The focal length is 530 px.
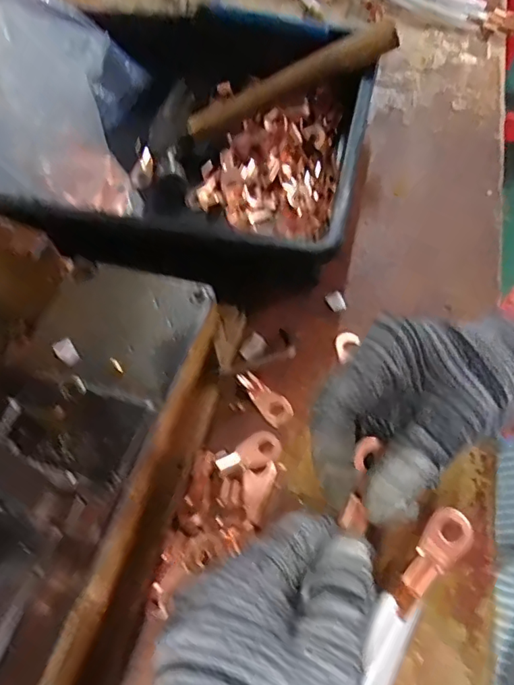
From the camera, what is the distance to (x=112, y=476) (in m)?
0.23

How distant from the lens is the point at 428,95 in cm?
48.8

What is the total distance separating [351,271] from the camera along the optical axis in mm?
395

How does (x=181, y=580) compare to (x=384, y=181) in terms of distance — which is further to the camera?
(x=384, y=181)

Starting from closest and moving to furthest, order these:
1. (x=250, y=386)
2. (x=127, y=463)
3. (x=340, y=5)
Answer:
(x=127, y=463) < (x=250, y=386) < (x=340, y=5)

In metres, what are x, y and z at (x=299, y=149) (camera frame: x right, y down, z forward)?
(0.036, -0.162, 0.440)

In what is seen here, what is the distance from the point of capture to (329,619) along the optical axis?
6.93 inches

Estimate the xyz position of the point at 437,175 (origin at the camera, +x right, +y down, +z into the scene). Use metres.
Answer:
(0.154, -0.142, 0.447)

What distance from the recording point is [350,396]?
229mm

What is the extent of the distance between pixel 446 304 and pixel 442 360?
160 millimetres

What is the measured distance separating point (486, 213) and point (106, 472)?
0.35m

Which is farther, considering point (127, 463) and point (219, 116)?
point (219, 116)

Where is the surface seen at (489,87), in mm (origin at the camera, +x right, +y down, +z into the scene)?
(214, -236, 485)

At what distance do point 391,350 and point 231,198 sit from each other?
0.780 feet

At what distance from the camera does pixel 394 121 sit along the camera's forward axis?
0.48 m

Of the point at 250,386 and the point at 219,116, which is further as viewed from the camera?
the point at 219,116

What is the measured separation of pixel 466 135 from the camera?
0.46 m

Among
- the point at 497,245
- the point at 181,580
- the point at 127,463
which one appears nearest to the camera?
the point at 127,463

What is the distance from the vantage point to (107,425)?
0.24 metres

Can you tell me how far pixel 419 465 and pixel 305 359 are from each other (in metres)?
0.15

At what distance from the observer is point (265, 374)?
0.35m

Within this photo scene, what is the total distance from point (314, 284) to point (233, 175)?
0.12 m

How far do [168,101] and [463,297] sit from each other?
0.991 ft
